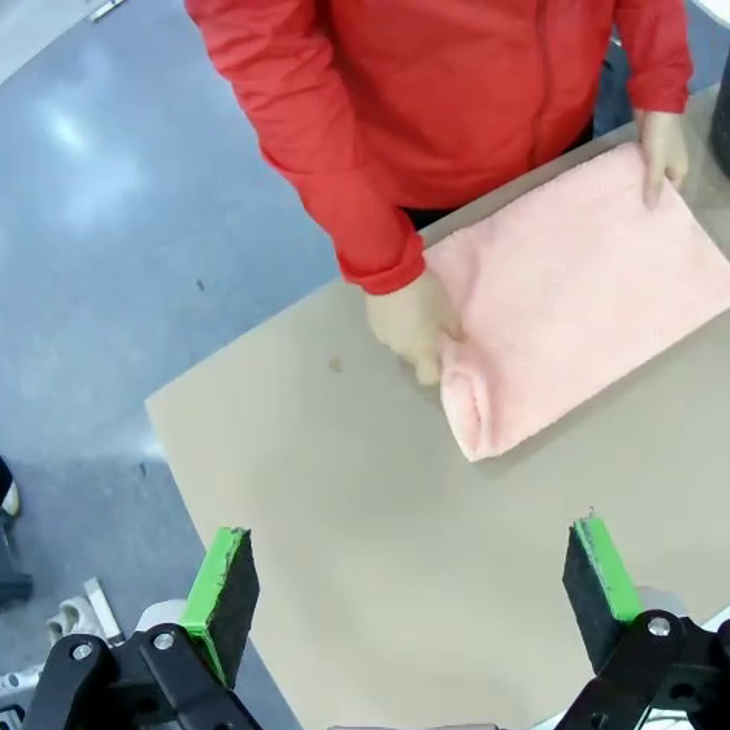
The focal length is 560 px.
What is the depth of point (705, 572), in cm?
57.9
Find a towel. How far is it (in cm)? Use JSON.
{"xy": [586, 295], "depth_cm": 66.1}
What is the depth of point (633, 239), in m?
0.668
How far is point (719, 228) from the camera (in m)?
0.669
